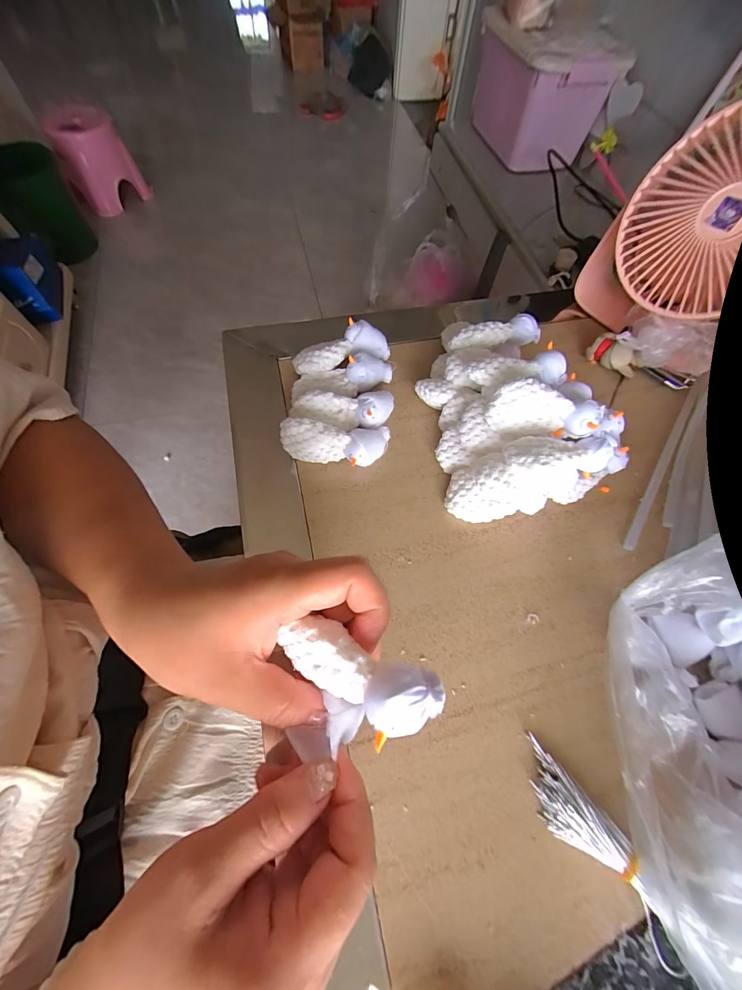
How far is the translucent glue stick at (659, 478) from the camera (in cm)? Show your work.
Edges: (696, 386), (626, 550)
Physical span ~ 16.0 cm
Span in pixels = sqrt((696 - 626)**2 + (550 - 386)**2) = 178 px
Focal length ~ 360 px
Distance from the camera = focal length * physical span / span in pixels = 360 * 16.0 / 178 = 32.4 cm
